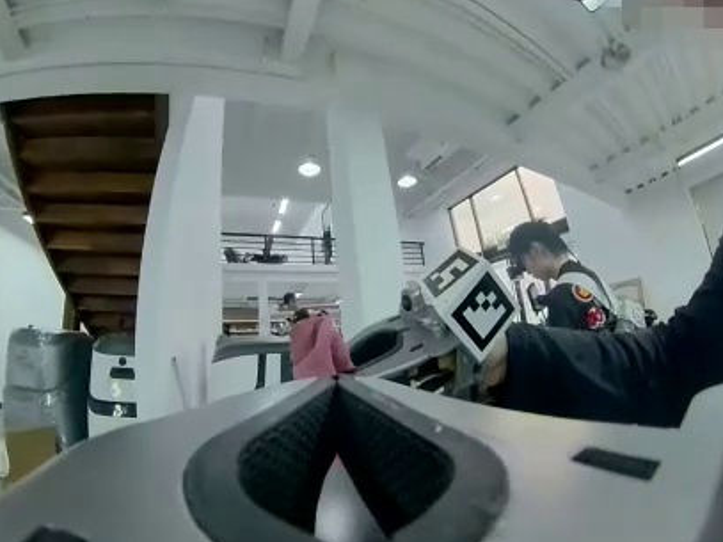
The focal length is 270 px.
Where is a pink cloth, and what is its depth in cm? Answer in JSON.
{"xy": [318, 343], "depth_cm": 22.4}
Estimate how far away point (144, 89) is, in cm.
119.4
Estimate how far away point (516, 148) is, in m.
1.956
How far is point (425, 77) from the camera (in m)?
1.599
